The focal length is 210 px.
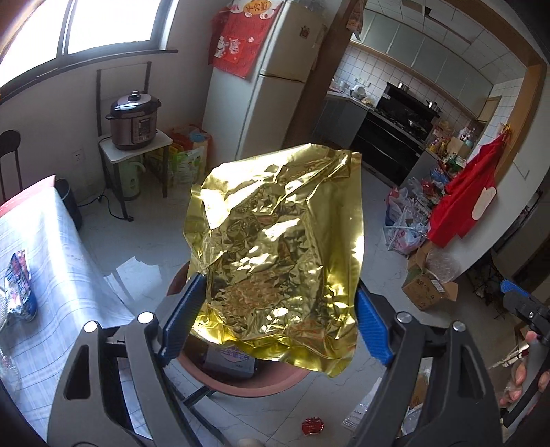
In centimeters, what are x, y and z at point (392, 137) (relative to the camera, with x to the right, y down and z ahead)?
(154.6, -110.0, 232.6)

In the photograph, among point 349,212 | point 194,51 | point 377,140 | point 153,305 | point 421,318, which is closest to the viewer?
point 349,212

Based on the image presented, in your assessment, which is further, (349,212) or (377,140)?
(377,140)

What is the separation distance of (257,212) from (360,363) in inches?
48.68

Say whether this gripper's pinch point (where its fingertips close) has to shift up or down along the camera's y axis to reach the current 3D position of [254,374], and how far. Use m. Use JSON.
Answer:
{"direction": "down", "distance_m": 0.292}

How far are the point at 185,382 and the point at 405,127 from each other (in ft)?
11.069

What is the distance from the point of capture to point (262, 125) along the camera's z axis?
51.19 inches

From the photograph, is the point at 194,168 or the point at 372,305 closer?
the point at 372,305

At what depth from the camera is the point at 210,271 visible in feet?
0.323

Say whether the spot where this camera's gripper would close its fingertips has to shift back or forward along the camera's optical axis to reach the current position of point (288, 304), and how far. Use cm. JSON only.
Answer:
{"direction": "back", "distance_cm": 3.6}

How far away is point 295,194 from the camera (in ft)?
0.322

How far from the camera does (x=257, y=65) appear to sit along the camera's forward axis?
0.958m

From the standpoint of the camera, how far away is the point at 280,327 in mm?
94

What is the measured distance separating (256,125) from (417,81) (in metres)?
2.742

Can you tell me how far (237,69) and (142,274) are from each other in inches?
50.08

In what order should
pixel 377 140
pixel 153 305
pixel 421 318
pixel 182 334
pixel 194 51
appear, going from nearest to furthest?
1. pixel 182 334
2. pixel 153 305
3. pixel 194 51
4. pixel 421 318
5. pixel 377 140

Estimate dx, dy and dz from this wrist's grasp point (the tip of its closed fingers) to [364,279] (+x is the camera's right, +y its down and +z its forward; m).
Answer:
(0.624, 0.380, 1.226)

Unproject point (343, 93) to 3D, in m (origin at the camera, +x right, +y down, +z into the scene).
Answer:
(0.980, -1.831, 2.531)

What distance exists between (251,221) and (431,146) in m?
3.059

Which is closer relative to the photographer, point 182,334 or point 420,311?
point 182,334

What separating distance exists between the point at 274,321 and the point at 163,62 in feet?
5.013

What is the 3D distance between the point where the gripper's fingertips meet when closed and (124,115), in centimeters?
105.8

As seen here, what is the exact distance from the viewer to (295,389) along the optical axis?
748 mm

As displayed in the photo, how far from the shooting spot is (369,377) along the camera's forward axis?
2.794ft

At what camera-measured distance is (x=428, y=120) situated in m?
2.178

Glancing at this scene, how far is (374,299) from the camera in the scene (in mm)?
83

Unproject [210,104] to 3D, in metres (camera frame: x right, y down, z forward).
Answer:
(-0.463, -0.831, 1.302)
